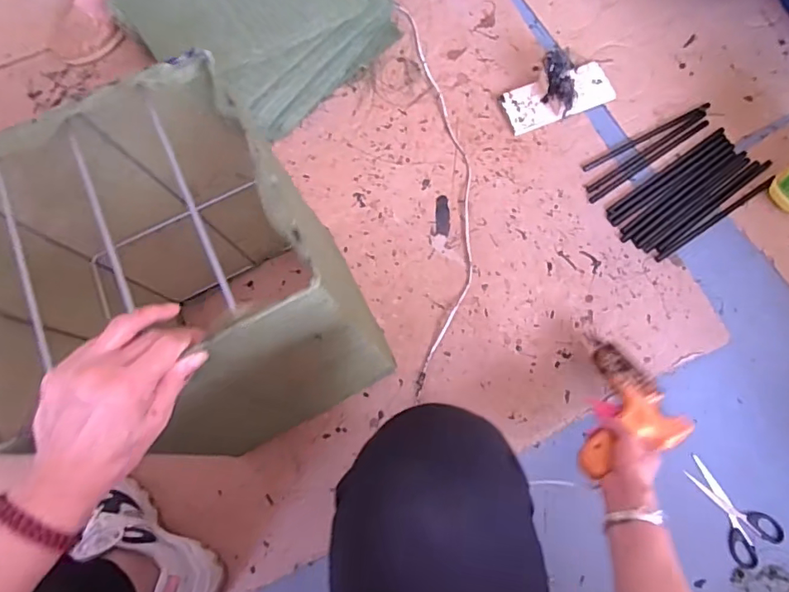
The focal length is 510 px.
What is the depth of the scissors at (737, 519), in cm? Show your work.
Opposite edges: (686, 471), (776, 544)
True size across the line of sight ≈ 16.4 cm
Apparent size = sqrt((776 - 686)^2 + (544 - 471)^2) = 116 px
Distance from the camera = focal length * true size / apparent size = 510 * 16.4 / 116 = 72.1 cm
